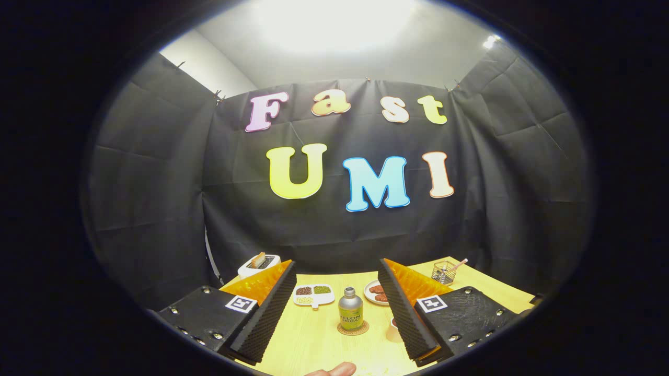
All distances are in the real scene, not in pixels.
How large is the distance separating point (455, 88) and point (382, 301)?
1673 millimetres

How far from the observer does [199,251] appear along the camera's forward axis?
66.2 centimetres

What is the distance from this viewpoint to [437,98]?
919 mm

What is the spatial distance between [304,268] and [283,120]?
3.023 ft

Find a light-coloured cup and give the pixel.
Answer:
(394,330)

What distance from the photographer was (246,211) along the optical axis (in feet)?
2.589

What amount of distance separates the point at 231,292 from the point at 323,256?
76.2 centimetres

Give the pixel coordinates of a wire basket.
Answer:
(444, 271)

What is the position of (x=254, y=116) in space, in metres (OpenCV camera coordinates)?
(-0.518, -0.551, 0.853)

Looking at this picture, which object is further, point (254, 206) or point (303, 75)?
point (303, 75)

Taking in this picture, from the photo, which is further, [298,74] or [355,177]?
[298,74]

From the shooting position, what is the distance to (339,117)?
863 mm

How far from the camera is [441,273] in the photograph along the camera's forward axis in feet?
1.698

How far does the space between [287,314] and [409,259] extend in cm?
67.1

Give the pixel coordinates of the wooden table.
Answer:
[313, 339]

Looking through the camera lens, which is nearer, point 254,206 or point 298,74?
point 254,206

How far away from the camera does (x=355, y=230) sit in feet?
2.621

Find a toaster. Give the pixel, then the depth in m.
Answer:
[258, 263], 0.533 m

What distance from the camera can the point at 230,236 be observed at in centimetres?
77.2

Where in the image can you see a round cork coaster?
[355, 333]

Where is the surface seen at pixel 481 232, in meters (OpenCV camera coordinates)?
(0.900, 0.273, 0.782)

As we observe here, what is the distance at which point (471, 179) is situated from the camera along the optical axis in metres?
0.832
